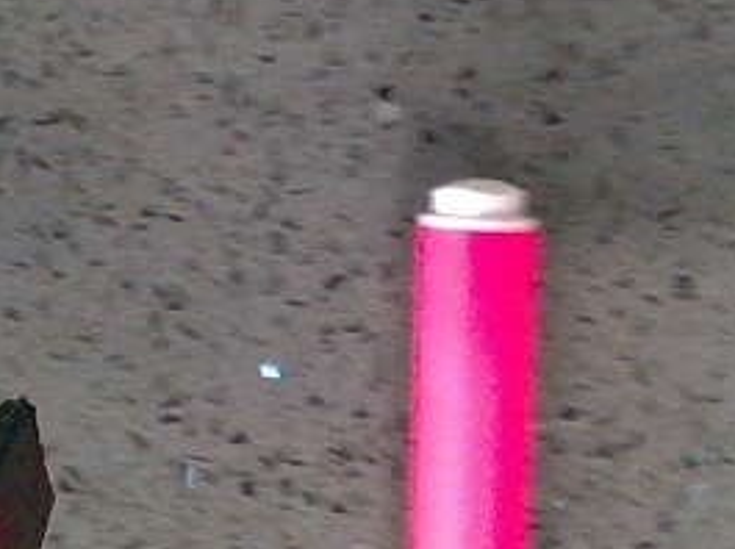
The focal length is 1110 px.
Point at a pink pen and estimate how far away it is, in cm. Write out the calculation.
Position in the image: (475, 345)
Edge pixels: (407, 510), (524, 513)
Span in pixels = √((524 − 407)² + (513 − 510)²) = 117 px
Real span ≈ 1.5 cm
Distance from the camera = focal length × real span ÷ span in pixels = 1110 × 1.5 ÷ 117 = 14.2 cm
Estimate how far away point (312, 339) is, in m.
0.148
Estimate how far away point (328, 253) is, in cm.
14.8
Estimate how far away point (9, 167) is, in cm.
14.6
